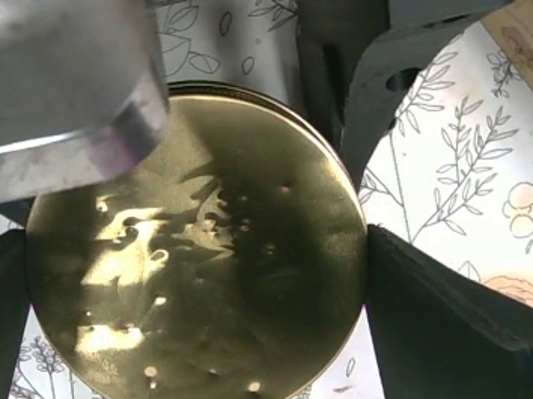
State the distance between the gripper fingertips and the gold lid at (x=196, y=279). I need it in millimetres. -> 13
